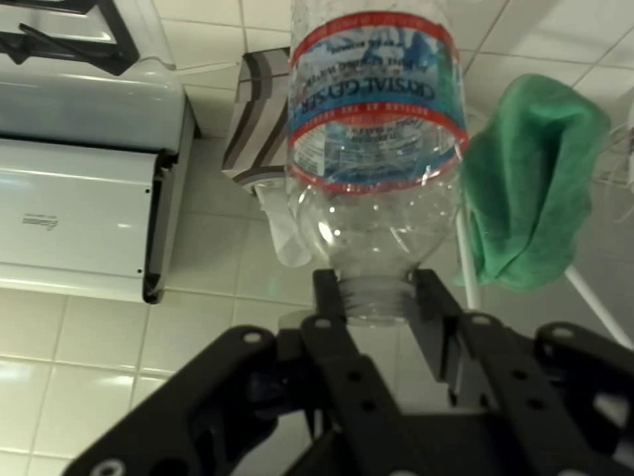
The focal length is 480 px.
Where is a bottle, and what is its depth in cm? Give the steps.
Location: (376, 73)
Opposite edges: (287, 160), (460, 162)
Size in pixels = √((460 − 287)² + (162 − 160)²) = 173 px
Actual size ≈ 5.7 cm
Distance from the camera = focal length × actual size ÷ size in pixels = 480 × 5.7 ÷ 173 = 15.8 cm
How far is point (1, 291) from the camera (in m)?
0.651
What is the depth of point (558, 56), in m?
0.440
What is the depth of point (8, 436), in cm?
61.2
